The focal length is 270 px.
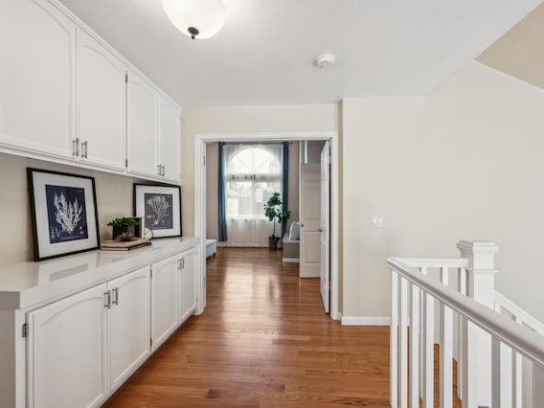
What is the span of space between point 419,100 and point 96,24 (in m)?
2.82

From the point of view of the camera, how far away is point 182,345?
7.78ft

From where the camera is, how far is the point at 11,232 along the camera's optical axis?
5.05ft

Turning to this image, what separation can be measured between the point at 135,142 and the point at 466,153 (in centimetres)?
316

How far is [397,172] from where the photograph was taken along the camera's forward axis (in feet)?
8.98

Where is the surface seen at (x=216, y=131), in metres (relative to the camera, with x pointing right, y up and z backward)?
(-0.62, 0.82, -3.04)

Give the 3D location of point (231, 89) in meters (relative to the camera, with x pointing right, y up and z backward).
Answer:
(-0.39, 1.12, -2.61)

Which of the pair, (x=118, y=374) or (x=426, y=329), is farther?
(x=118, y=374)

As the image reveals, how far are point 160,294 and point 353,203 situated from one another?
201 cm

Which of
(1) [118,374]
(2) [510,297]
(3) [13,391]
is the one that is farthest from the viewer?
(2) [510,297]

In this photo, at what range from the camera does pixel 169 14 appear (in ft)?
4.44

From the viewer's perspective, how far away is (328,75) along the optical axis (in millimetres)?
2273

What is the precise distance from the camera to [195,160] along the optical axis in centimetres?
306

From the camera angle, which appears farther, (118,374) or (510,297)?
(510,297)

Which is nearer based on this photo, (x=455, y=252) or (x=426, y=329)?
(x=426, y=329)

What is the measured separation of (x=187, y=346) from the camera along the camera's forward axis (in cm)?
236

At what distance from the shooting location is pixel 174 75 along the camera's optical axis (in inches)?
92.3

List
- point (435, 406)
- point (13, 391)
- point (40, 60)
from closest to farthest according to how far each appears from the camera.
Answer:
1. point (13, 391)
2. point (40, 60)
3. point (435, 406)

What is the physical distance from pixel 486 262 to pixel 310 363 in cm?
144

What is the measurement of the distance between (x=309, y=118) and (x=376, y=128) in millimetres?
720

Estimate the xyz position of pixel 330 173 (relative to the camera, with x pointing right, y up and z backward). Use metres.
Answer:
(0.66, 0.34, -2.95)

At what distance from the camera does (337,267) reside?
2906 millimetres

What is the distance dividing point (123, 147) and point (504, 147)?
11.6 feet
